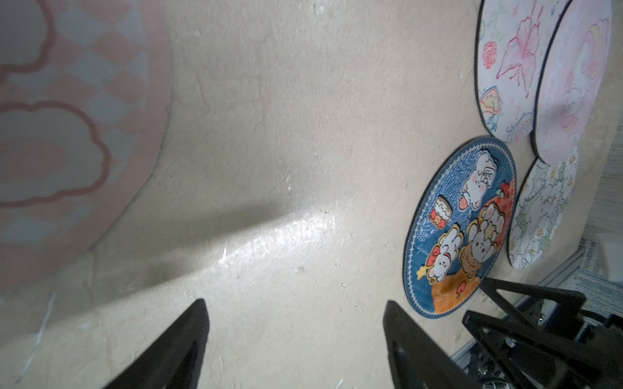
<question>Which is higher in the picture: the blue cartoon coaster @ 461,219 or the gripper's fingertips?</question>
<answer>The blue cartoon coaster @ 461,219.</answer>
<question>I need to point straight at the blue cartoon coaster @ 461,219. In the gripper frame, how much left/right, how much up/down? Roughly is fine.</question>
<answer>Right 15 cm, down 3 cm.</answer>
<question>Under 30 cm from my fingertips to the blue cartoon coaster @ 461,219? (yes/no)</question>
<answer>Yes.</answer>
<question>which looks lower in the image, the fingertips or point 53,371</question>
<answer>Point 53,371.</answer>
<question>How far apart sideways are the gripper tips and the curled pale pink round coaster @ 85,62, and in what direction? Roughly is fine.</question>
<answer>Left 8 cm.</answer>
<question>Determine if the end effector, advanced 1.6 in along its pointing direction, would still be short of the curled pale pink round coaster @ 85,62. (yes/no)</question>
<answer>No.</answer>
